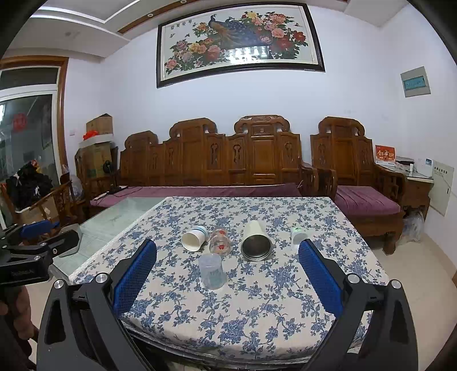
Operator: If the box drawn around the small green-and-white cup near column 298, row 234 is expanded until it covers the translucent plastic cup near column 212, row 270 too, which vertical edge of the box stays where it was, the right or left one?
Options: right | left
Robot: right
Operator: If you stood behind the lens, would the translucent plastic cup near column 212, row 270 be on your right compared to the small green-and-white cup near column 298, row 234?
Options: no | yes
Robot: no
